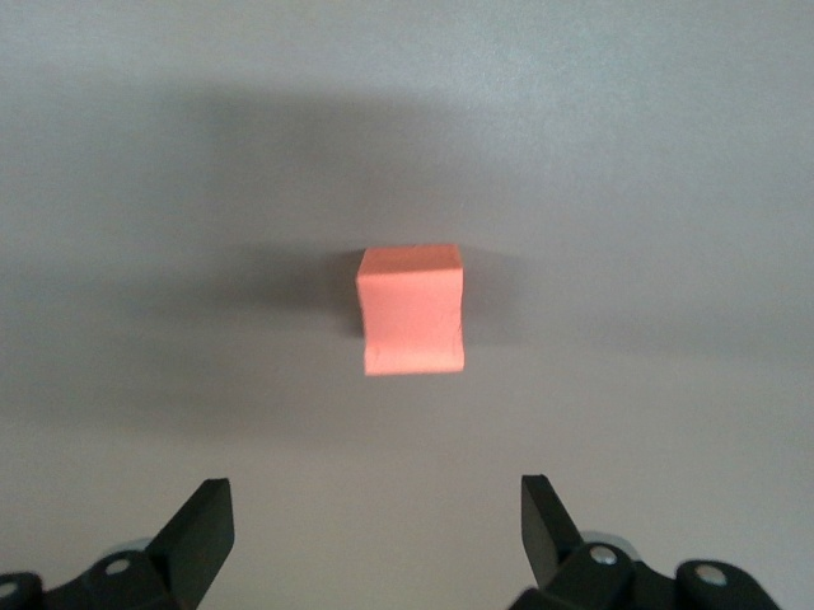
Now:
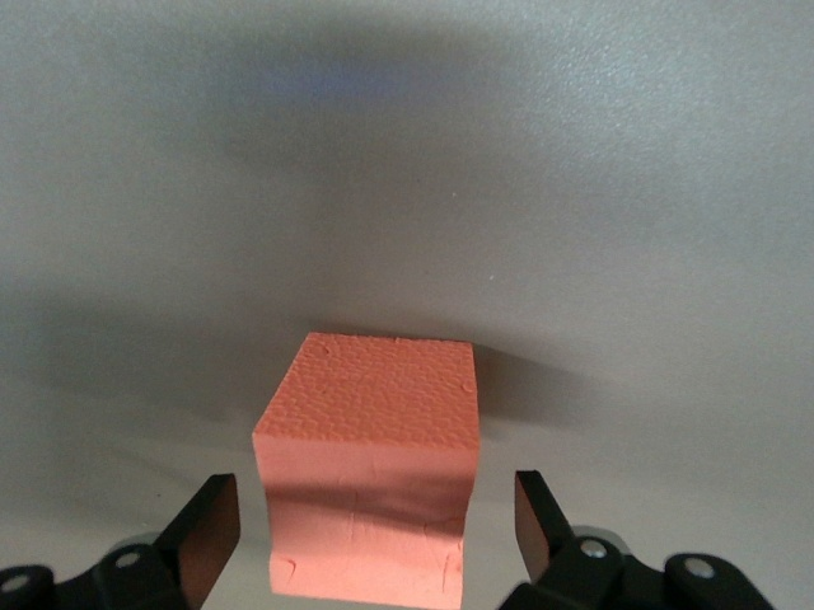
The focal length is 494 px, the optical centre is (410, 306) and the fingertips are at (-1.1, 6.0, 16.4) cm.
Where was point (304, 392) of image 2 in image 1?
[374, 265]
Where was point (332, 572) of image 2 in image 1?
[396, 355]
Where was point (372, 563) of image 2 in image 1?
[415, 346]
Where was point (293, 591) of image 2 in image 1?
[376, 371]
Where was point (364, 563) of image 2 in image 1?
[411, 347]
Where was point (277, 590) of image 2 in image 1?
[368, 372]
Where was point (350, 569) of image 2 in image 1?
[405, 352]
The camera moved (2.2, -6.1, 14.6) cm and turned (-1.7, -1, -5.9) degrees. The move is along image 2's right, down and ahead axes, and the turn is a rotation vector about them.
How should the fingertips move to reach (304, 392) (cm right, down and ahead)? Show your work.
Same point in image 1: (374, 265)
Lens distortion: small
With the camera's turn undone = (374, 265) rotated by (1.7, 1, 5.9) degrees = (388, 247)
Disparity in y = 247 − 392 = -145 px
Pixels from centre = 247 − 306 = -59 px
Depth = (focal length × move down − pixels from centre × move ahead) / disparity = (494 × (-6.1) − (-59) × 14.6) / (-145) = (-3013.4 − (-861.4)) / (-145) = -2152 / (-145) = 14.8 cm
Right of the camera = (x − centre x) × depth / focal length = (304 − 410) × 14.8 / 494 = -3.2 cm
Down from the camera = (y − centre y) × depth / focal length = (392 − 306) × 14.8 / 494 = 2.6 cm
From the fingertips = (right, down, depth) − fingertips = (-3.2, 2.6, 14.8) − (-1.1, 6.0, 16.4) = (-2.1, -3.4, -1.6) cm
Between the fingers? no
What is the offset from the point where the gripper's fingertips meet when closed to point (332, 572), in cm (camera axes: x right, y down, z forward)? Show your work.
Same point in image 1: (396, 355)
Lens distortion: small
With the camera's turn undone = (396, 355) rotated by (1.7, 1, 5.9) degrees = (400, 339)
Disparity in y = 339 − 572 = -233 px
Pixels from centre = 339 − 306 = 33 px
Depth = (focal length × move down − pixels from centre × move ahead) / disparity = (494 × (-6.1) − 33 × 14.6) / (-233) = (-3013.4 − 481.8) / (-233) = -3495.2 / (-233) = 15.0 cm
Right of the camera = (x − centre x) × depth / focal length = (332 − 410) × 15.0 / 494 = -2.4 cm
Down from the camera = (y − centre y) × depth / focal length = (572 − 306) × 15.0 / 494 = 8.1 cm
From the fingertips = (right, down, depth) − fingertips = (-2.4, 8.1, 15.0) − (-1.1, 6.0, 16.4) = (-1.3, 2.1, -1.4) cm
Between the fingers? no
